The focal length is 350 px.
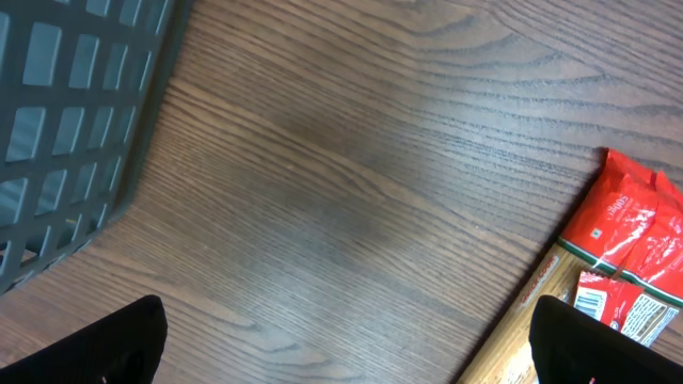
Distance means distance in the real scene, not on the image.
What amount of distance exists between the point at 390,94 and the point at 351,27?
54mm

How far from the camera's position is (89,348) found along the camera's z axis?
2.70 inches

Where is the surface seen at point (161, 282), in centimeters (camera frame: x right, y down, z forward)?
(-16.0, 7.9, 30.3)

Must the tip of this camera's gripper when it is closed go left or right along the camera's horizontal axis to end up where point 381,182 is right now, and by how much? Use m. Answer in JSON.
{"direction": "right", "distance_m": 0.030}

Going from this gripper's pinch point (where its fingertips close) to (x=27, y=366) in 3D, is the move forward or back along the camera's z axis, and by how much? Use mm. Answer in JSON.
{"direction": "back", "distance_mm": 35}

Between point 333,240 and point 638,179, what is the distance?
0.208 meters

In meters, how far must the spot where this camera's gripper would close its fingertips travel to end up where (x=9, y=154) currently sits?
0.163

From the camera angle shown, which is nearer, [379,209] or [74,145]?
[74,145]

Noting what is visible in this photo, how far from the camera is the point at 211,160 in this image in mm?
274

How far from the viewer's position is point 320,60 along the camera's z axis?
24.9 centimetres

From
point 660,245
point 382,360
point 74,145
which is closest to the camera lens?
point 74,145

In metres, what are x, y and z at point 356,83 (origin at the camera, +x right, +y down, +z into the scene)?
(0.010, -0.078, 0.248)

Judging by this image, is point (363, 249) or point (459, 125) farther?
point (363, 249)

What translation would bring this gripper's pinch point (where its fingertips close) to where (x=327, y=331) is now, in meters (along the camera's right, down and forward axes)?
(-0.012, 0.082, 0.195)

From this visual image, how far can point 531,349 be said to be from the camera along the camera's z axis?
0.085m

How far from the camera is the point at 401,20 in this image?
0.236m

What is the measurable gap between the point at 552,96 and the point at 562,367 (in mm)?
210

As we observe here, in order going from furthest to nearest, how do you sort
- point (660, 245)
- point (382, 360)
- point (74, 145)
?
1. point (382, 360)
2. point (660, 245)
3. point (74, 145)

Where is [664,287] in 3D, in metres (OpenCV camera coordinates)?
(0.199, 0.059, 0.213)

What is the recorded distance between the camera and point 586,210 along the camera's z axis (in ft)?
0.750

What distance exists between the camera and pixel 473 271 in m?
0.263

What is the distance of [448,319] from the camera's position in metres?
0.273

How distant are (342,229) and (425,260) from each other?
0.224ft

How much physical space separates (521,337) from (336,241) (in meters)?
0.191

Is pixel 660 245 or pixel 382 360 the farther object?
pixel 382 360

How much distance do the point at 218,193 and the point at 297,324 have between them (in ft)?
0.420

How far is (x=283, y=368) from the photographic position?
0.303m
